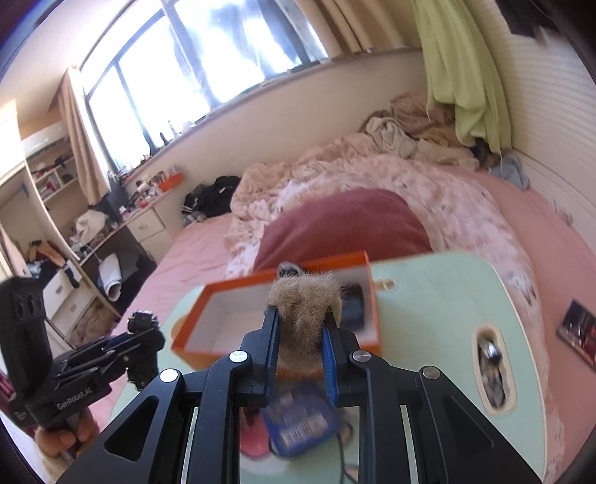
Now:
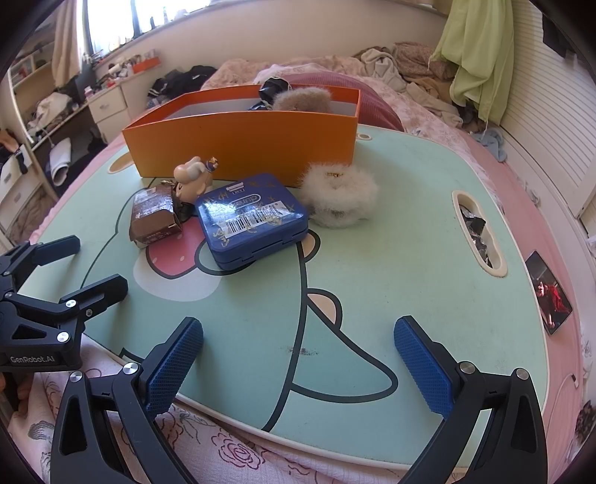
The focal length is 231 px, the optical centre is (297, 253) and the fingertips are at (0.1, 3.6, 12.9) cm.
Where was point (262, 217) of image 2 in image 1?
[309, 431]
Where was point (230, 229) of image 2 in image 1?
[290, 441]
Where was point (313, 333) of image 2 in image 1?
out of view
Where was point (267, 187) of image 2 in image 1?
[309, 397]
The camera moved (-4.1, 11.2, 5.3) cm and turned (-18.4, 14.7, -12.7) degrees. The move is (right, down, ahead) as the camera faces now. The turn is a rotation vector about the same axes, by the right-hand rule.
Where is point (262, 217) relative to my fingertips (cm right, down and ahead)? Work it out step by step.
In image 1: (309, 431)
Lens distortion: too large to triangulate
Depth ≈ 13.6 cm
Right of the camera ≈ -2.2 cm
Down from the camera ≈ -2.2 cm
Offset = (right, down, depth) - fingertips = (-2.2, -2.2, 13.6) - (0.1, 3.6, 12.9) = (-2.3, -5.8, 0.7) cm
Would closing now pinch that exact spot? no
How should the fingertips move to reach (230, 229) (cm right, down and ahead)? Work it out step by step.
In image 1: (290, 441)
Lens distortion: too large to triangulate
Depth ≈ 13.0 cm
Right of the camera = (x - centre x) · depth / focal length = (230 - 297) · 13.0 / 231 = -3.8 cm
Down from the camera = (y - centre y) · depth / focal length = (229 - 253) · 13.0 / 231 = -1.4 cm
Offset = (right, down, depth) - fingertips = (-3.8, -1.4, 13.0) - (0.1, 3.6, 12.9) = (-3.9, -5.0, 0.1) cm
Would closing now pinch that exact spot? no
